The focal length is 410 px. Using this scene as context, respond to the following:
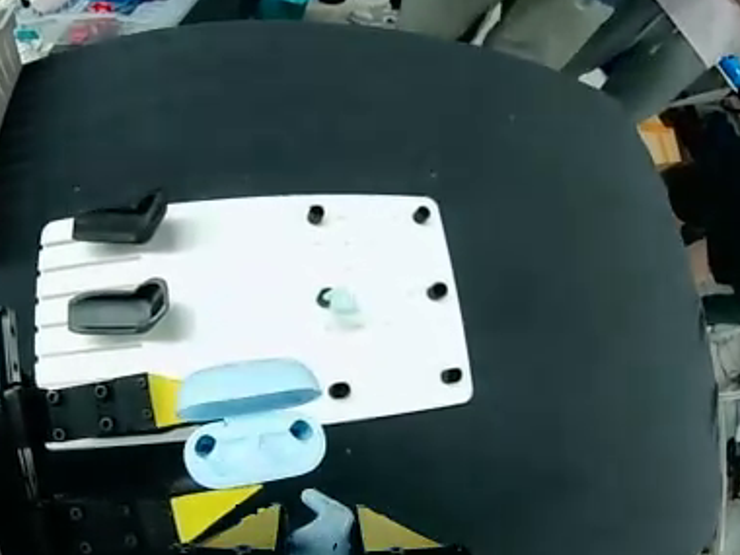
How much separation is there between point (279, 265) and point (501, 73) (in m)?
0.374

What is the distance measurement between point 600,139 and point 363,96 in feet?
1.092

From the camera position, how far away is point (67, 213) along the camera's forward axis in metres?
0.244

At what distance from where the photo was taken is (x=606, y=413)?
33.0 cm

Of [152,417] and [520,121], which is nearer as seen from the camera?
[152,417]

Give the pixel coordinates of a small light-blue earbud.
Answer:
[318,534]

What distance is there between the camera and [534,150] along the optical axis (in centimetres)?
40.5

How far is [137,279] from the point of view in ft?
0.775

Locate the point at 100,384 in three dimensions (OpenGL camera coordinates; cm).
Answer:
(-9.4, -3.4, -11.8)

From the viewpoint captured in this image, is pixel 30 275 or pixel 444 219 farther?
pixel 444 219

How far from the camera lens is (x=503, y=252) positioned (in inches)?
13.45

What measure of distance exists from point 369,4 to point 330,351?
6.259 feet

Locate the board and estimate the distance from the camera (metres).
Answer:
(258, 265), 0.263 metres

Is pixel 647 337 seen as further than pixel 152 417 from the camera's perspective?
Yes

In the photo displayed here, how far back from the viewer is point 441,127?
1.215 ft

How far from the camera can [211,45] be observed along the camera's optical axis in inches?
13.14

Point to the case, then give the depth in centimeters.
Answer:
[252, 423], 12.8 centimeters

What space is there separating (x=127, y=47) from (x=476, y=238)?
1.237 feet

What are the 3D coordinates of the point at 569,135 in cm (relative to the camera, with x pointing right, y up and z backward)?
(24.4, 18.2, -44.2)

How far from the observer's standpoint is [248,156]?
30.0 cm
